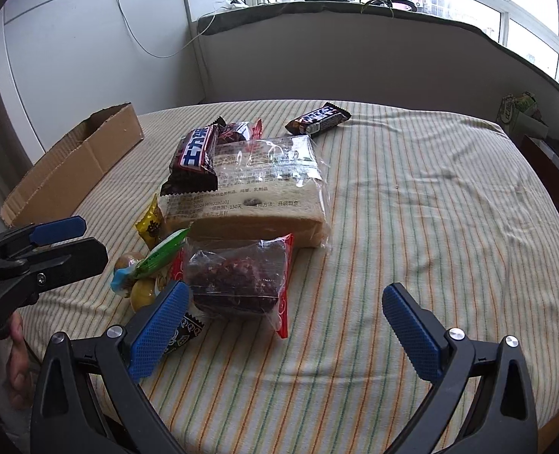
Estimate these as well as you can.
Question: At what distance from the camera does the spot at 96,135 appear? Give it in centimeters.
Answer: It's about 21.7 centimeters away.

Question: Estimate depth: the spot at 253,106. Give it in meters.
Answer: Somewhere near 0.317 meters.

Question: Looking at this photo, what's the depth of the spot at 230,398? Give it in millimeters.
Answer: Depth: 98 millimeters.

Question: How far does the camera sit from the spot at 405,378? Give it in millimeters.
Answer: 93 millimeters from the camera.

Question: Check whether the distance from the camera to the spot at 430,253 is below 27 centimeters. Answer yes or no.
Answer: Yes.

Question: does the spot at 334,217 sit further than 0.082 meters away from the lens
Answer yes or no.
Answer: Yes.

